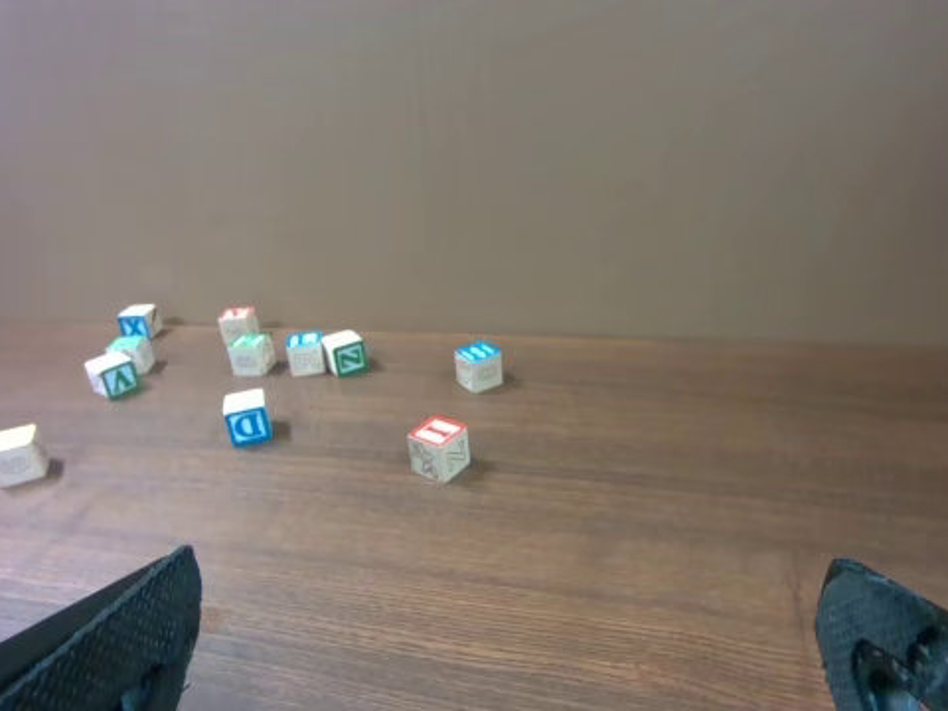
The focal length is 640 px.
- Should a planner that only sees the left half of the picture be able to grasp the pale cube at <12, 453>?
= yes
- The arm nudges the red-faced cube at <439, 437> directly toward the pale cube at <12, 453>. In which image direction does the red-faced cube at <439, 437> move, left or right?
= left
